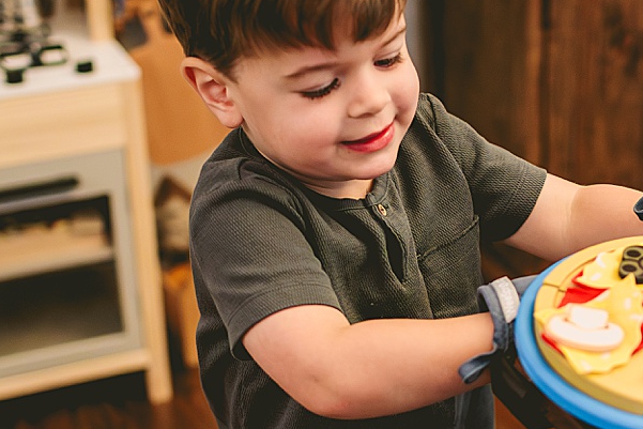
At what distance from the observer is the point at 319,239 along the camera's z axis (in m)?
0.95

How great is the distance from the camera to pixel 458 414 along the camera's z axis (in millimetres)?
1094

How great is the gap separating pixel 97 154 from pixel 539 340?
173 centimetres

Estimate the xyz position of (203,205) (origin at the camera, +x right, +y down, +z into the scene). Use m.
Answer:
(-0.09, -0.01, 0.95)

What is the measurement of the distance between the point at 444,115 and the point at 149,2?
1.63 meters

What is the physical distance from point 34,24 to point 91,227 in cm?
41

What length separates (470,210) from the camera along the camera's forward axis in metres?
1.06

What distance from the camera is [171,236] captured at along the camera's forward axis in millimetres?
2753

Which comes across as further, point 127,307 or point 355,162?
point 127,307

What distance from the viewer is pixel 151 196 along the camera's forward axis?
2.62 metres

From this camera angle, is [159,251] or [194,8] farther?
[159,251]

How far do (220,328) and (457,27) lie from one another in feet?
6.55

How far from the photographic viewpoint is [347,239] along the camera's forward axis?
965 millimetres

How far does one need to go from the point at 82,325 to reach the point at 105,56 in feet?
1.76

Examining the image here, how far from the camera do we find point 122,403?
8.47 feet

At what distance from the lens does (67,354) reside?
249 cm

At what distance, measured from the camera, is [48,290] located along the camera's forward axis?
268 cm

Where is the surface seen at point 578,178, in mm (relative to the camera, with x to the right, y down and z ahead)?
(551, -79, 2737)

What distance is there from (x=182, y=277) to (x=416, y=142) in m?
1.67

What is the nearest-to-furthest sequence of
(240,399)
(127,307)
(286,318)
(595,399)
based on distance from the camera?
(595,399) → (286,318) → (240,399) → (127,307)

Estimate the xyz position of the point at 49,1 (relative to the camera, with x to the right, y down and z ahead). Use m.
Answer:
(-0.54, -0.42, 2.64)

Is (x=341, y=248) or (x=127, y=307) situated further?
(x=127, y=307)

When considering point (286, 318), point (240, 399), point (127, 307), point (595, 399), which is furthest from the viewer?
point (127, 307)
